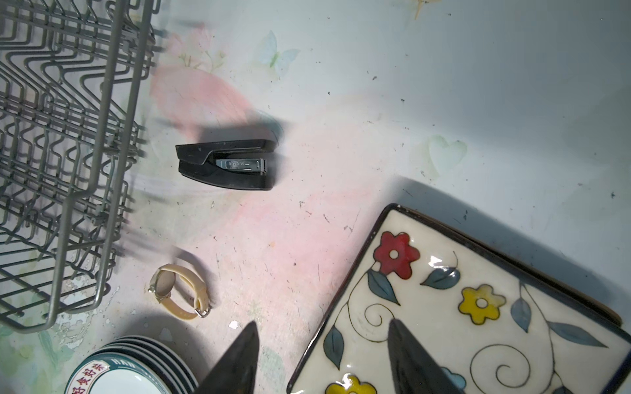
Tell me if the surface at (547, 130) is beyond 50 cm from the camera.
No

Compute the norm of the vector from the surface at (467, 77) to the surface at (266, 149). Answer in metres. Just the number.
0.199

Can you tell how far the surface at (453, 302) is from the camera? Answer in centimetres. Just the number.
19.2

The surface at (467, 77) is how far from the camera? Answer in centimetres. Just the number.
20.4

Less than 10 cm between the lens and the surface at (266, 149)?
No

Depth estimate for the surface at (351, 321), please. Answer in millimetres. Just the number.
210

